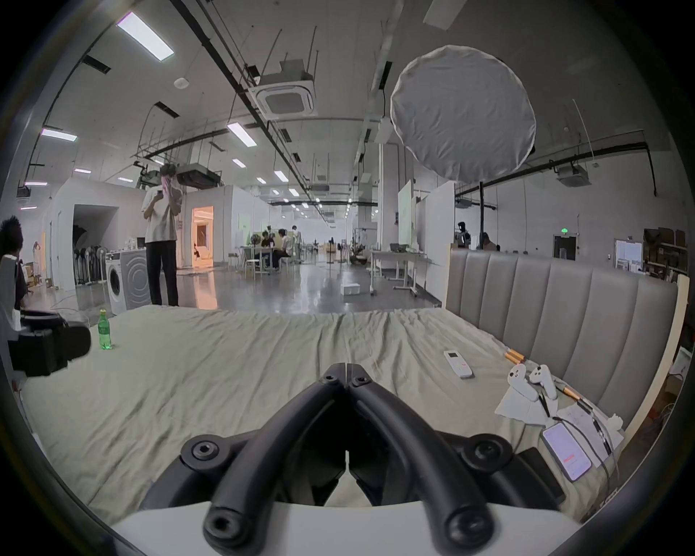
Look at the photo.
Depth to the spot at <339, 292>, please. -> 3.66 meters.
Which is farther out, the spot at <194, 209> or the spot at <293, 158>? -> The spot at <293, 158>.
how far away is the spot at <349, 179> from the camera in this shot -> 7.54 meters.
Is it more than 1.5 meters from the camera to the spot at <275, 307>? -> Yes.
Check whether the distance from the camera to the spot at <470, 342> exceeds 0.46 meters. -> Yes.
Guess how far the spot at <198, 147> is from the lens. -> 4.89 meters.
